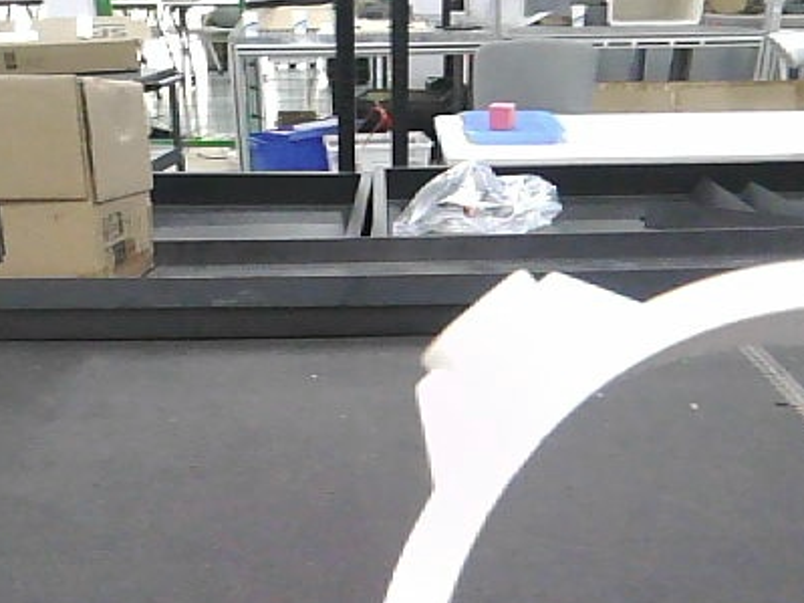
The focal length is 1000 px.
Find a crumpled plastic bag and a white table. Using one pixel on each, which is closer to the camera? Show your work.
Crumpled plastic bag: at (478, 196), depth ~ 184.1 cm
White table: at (663, 128), depth ~ 251.6 cm
Comparison: 184.1 < 251.6
Answer: crumpled plastic bag
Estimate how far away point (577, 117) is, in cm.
264.8
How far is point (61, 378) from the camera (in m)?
1.073
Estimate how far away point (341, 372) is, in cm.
106.9
